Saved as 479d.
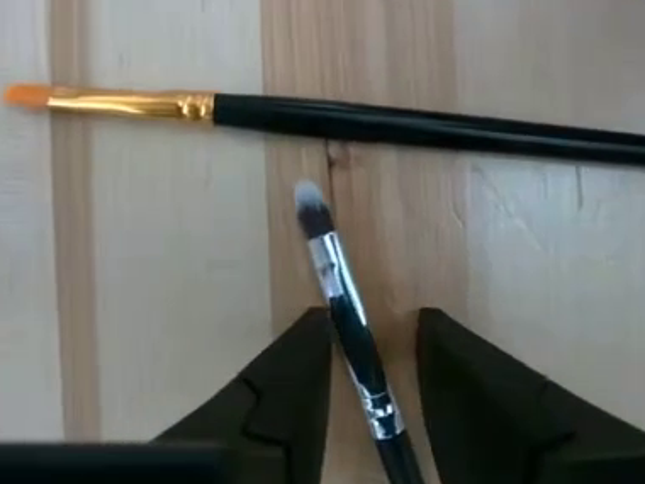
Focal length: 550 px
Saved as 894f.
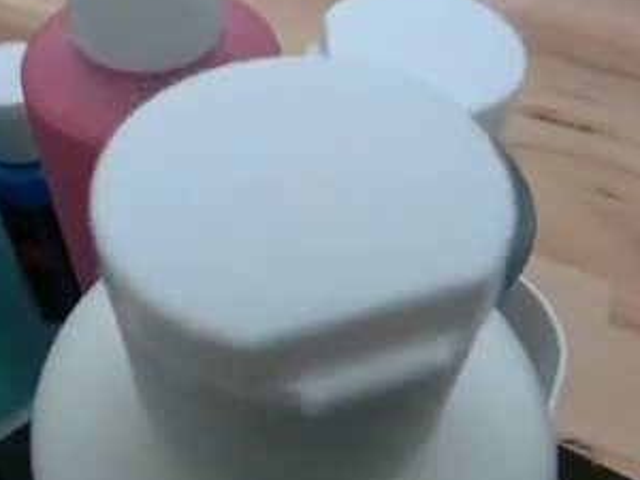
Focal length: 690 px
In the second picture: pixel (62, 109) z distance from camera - 115 millimeters
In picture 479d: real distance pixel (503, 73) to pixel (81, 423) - 95 millimeters
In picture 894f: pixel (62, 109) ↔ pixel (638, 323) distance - 233 millimeters
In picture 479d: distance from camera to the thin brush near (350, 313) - 95 millimeters
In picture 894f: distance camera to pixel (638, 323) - 276 millimeters
